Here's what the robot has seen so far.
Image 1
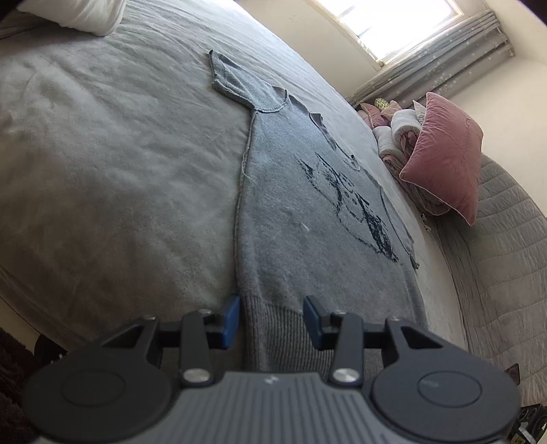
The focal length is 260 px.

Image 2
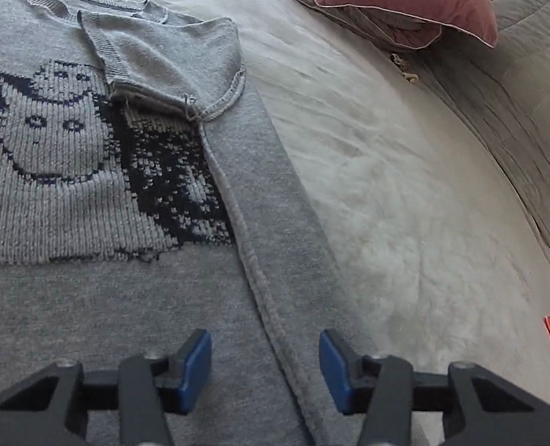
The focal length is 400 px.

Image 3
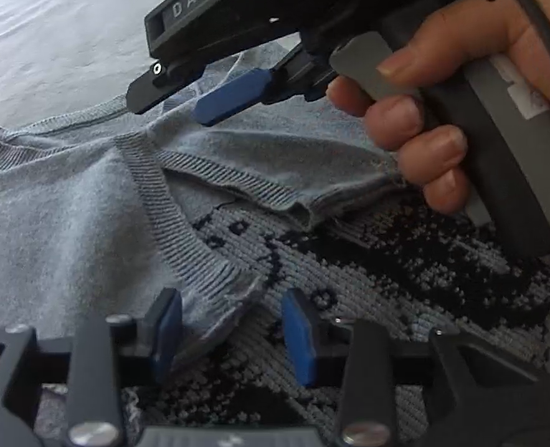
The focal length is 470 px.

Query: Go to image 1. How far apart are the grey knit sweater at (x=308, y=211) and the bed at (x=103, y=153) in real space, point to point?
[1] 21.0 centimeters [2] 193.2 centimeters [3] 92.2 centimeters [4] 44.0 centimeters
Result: 1
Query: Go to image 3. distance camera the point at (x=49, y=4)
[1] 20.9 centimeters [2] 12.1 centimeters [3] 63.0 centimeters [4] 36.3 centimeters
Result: 3
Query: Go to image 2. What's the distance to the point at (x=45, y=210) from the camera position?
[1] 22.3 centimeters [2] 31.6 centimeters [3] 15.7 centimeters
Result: 3
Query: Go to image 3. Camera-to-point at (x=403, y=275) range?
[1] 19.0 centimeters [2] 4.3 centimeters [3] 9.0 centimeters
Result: 1
